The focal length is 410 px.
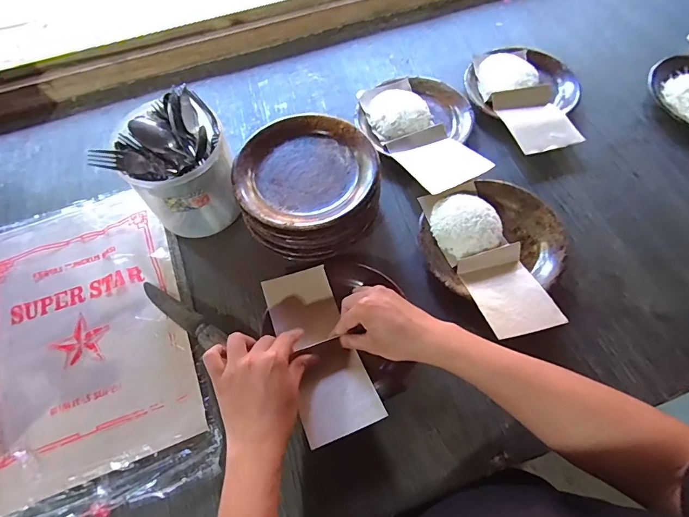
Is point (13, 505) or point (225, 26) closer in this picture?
point (13, 505)

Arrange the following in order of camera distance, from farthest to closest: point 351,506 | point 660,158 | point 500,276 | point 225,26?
point 225,26 → point 660,158 → point 500,276 → point 351,506

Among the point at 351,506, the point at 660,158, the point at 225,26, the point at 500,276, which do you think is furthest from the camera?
the point at 225,26

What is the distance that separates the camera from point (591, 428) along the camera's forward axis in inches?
14.08

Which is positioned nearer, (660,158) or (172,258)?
(172,258)

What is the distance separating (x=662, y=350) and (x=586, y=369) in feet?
0.32

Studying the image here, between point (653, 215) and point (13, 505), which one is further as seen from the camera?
point (653, 215)

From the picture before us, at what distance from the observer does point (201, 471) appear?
450 millimetres

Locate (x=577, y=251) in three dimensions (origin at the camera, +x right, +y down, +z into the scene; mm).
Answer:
(318, -10, 556)

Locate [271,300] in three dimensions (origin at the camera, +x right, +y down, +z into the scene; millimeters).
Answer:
(-93, 53, 514)

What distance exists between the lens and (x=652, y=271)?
54.4cm

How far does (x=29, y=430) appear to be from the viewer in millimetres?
478

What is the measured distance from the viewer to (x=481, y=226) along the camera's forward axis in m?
0.54

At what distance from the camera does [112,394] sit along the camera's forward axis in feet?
1.62

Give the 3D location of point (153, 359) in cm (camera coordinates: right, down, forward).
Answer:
(-24.1, 12.8, 51.2)

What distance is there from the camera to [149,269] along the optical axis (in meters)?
0.57

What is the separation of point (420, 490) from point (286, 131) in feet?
1.57

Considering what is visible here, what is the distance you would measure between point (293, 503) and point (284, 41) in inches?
30.22

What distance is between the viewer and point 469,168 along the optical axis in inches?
22.70

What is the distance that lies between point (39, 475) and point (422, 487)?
0.42 metres

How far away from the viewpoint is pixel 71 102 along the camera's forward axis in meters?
0.76

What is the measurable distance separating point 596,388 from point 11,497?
61.7 centimetres

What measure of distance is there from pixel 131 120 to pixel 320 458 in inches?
18.30
